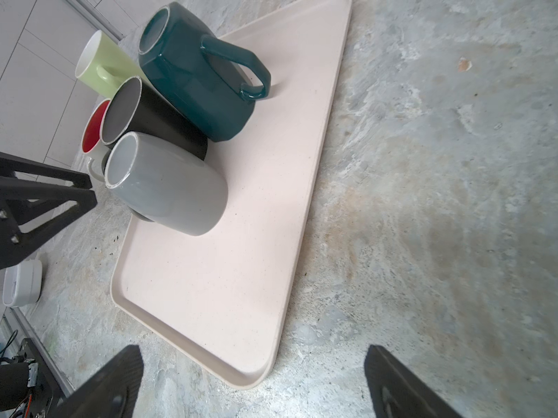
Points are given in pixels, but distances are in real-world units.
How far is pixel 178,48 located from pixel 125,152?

10.4 cm

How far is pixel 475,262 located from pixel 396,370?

11.8 cm

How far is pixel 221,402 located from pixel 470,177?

25.8 cm

